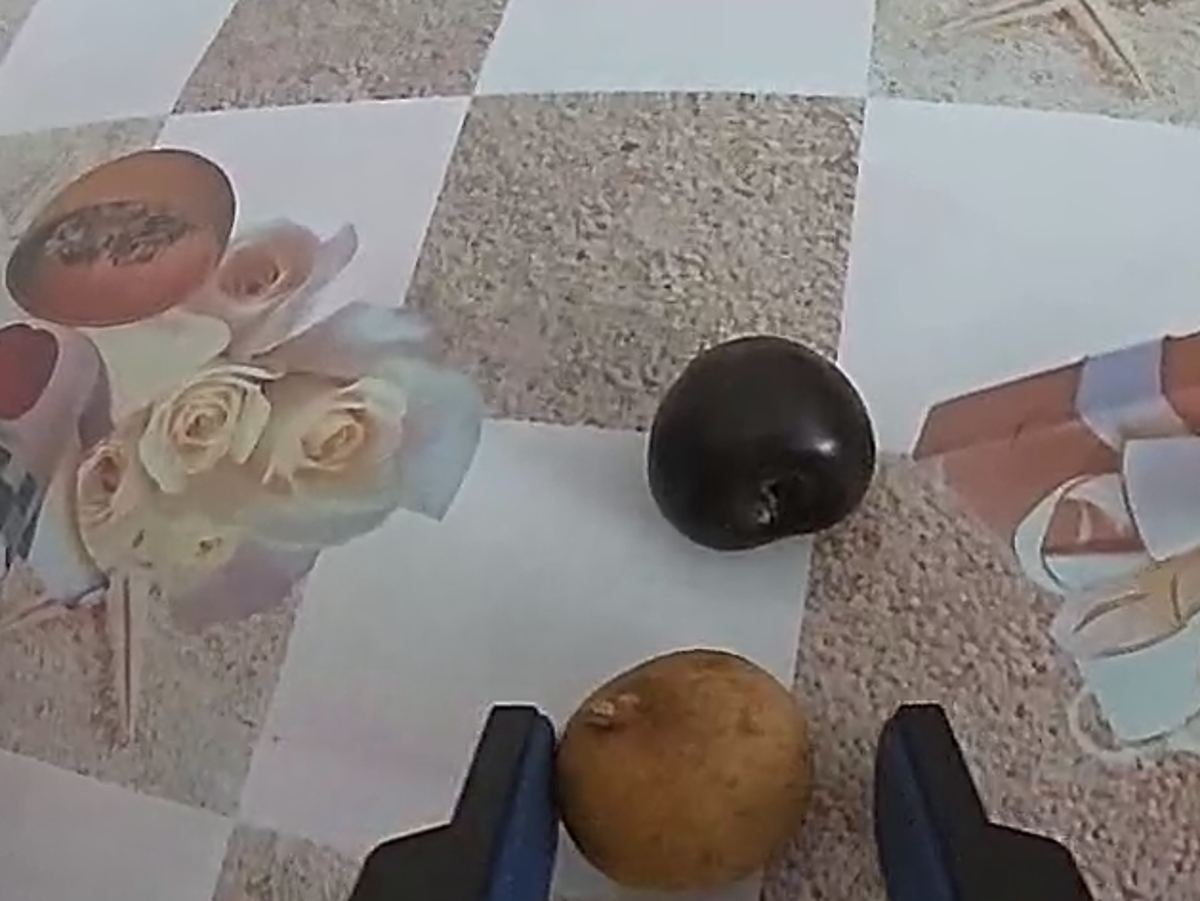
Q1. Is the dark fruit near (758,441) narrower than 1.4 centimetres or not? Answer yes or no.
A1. No.

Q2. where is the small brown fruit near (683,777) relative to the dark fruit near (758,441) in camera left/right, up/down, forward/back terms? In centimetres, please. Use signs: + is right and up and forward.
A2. -0.8, -3.3, -2.0

